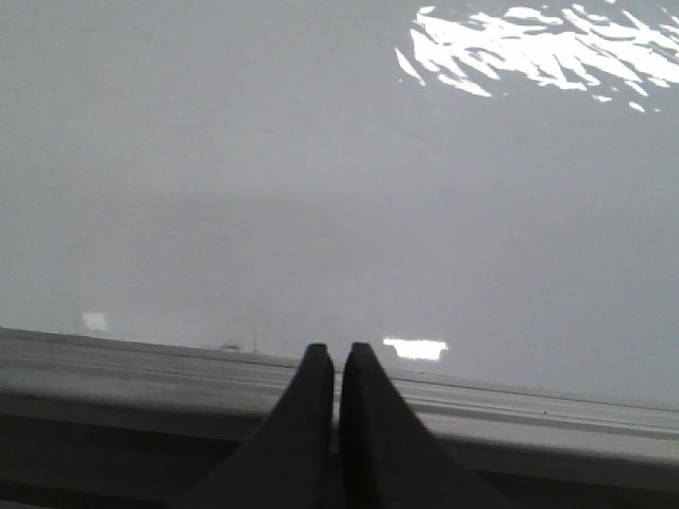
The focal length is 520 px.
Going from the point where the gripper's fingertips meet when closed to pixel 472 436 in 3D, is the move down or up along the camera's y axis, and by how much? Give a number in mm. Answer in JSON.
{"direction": "down", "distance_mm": 27}

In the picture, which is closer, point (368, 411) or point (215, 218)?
point (368, 411)

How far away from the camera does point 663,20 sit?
17.6 cm

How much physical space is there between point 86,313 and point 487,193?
0.140 meters

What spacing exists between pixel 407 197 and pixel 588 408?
8.8cm

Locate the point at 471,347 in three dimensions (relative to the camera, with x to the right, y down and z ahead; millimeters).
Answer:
(43, 37, 171)

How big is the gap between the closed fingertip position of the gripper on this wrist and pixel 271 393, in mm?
51

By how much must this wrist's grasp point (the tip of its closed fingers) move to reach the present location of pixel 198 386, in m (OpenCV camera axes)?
(-0.043, 0.014, 0.046)

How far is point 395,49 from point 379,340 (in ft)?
0.324

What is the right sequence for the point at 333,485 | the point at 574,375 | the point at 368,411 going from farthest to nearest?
1. the point at 574,375
2. the point at 333,485
3. the point at 368,411

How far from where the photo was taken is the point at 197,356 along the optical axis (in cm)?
16.7

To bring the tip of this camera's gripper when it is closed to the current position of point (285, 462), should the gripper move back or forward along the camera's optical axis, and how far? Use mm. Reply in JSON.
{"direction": "back", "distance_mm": 46}

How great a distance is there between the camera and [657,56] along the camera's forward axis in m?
0.176

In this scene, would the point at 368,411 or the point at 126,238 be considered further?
the point at 126,238

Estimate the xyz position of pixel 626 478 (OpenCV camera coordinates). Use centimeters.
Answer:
(8.6, 7.3, 15.8)

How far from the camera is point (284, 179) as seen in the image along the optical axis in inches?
7.00

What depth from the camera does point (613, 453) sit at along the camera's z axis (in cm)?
15.4

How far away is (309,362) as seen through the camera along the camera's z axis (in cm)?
10.1

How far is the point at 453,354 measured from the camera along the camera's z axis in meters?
0.171

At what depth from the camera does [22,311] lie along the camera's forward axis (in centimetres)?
17.9

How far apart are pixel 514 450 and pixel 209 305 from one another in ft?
0.344

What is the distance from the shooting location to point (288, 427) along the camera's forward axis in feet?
0.260

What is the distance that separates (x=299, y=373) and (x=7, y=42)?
168mm

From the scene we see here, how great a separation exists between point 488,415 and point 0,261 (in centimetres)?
16.8

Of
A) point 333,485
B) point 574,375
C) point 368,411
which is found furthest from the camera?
point 574,375

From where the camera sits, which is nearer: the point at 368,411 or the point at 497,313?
the point at 368,411

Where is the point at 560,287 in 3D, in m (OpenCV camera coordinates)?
(0.072, 0.018, 0.171)
